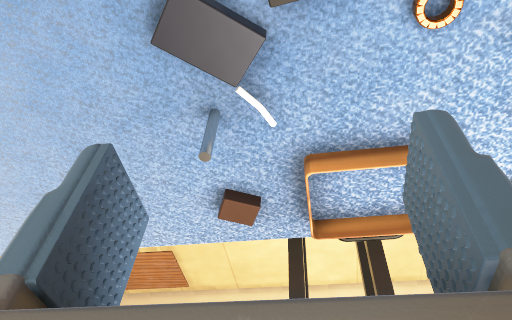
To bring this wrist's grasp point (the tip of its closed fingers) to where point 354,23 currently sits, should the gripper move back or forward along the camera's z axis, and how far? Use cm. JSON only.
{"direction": "forward", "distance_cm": 21.6}

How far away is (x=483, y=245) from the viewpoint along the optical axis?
0.075 m

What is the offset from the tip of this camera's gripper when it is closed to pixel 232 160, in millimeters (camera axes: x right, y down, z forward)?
(-31, -3, 328)

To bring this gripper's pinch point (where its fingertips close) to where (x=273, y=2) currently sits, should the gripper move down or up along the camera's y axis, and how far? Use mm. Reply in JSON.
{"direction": "up", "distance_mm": 136}

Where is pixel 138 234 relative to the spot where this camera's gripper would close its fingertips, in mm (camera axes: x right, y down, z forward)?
(-45, 23, 6)

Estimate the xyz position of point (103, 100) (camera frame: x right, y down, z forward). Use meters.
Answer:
(-0.165, -0.064, 0.413)

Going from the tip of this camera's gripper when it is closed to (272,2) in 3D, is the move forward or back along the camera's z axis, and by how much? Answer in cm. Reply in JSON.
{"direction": "forward", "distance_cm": 19.0}

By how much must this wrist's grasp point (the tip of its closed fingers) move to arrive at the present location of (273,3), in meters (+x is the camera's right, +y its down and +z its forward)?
(0.012, -0.136, 0.190)

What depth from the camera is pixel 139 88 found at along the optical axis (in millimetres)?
402

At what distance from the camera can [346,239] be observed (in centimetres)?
52.8

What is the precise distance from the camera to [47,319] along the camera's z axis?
0.229 ft

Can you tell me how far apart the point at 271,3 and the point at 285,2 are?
1.2 cm

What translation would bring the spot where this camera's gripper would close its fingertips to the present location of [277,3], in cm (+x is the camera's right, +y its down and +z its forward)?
(1.6, -13.6, 19.0)

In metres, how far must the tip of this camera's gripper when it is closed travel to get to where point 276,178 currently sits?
0.345

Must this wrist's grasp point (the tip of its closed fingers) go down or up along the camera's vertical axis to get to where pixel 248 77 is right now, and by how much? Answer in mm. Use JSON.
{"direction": "up", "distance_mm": 88}

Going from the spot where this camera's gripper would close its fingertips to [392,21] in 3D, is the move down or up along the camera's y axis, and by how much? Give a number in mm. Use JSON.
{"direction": "up", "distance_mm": 129}

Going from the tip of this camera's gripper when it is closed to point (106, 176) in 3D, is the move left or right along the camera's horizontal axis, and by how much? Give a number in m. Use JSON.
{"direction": "left", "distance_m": 0.049}

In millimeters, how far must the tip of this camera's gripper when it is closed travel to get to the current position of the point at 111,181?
50
